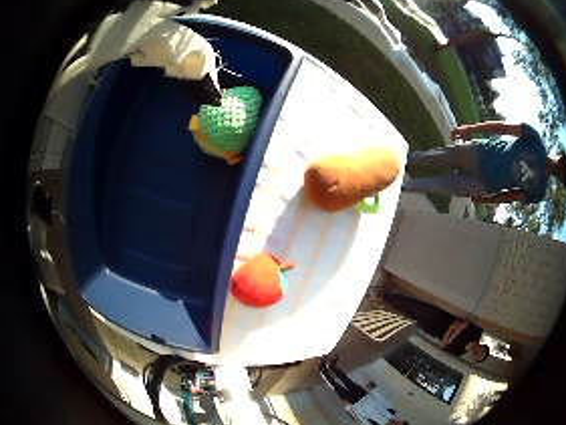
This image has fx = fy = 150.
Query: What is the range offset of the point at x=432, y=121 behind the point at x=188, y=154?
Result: 131.6 centimeters
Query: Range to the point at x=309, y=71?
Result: 20.9 centimeters
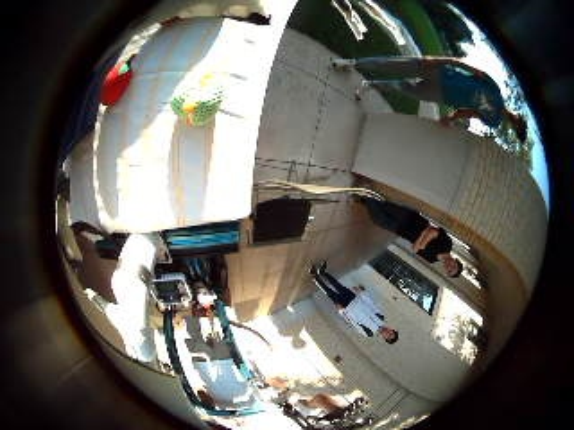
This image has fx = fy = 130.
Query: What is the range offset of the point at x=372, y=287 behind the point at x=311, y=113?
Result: 205.5 centimeters
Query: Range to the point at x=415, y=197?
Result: 104.7 centimeters
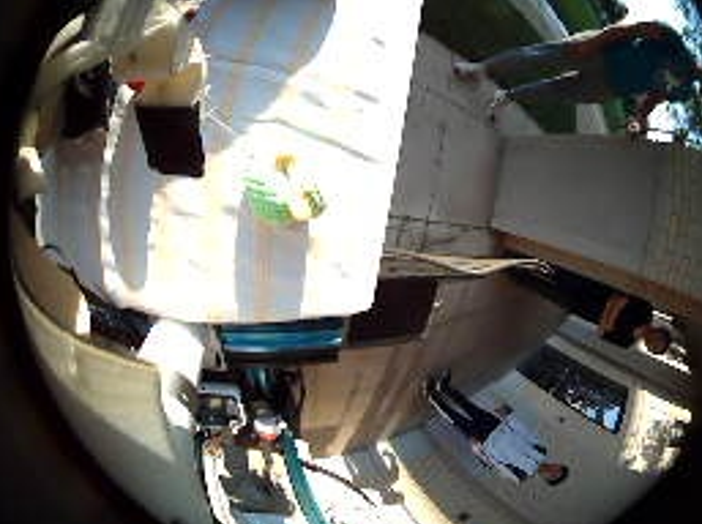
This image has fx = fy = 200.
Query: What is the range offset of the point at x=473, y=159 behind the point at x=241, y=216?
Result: 90.5 centimeters
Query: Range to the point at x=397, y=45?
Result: 17.7 centimeters
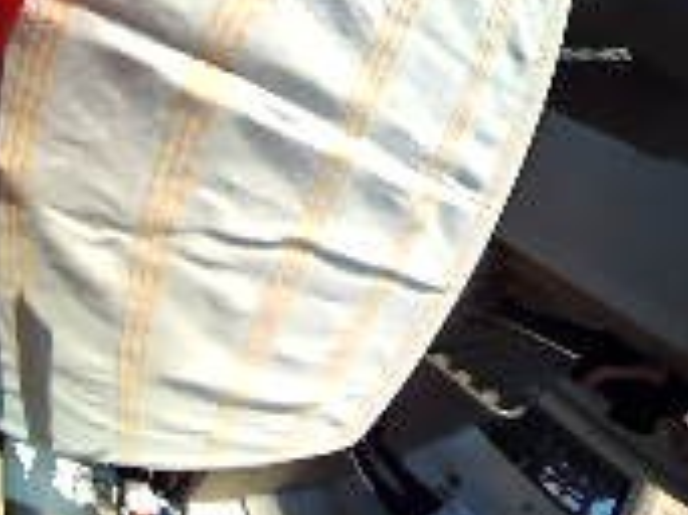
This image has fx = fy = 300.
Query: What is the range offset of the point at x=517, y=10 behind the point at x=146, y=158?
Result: 3.3 centimeters
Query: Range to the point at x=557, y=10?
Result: 14.3 centimeters
